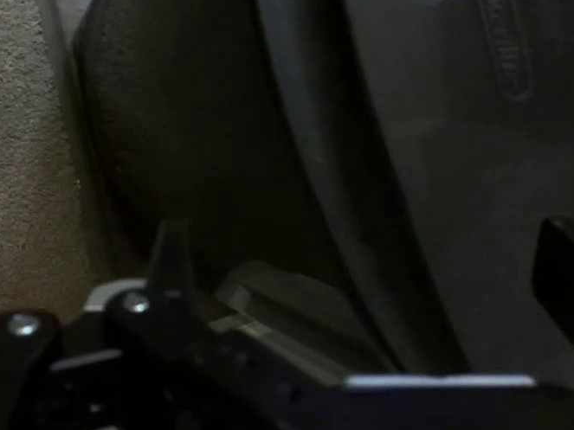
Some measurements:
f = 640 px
What's the camera depth reading for pixel column 524, row 24? Give it in centimetres.
around 23.1 cm

What's the camera depth reading for pixel column 398, row 170? Give it in centimetres.
around 20.8 cm

What's the camera depth reading for pixel column 37, row 336? Give it in centimetres.
around 10.3 cm

What's the camera depth reading for pixel column 551, row 214? Give it in centimetres.
around 24.2 cm

What's the camera depth reading for pixel column 225, row 234? Give it in centimetres.
around 42.2 cm

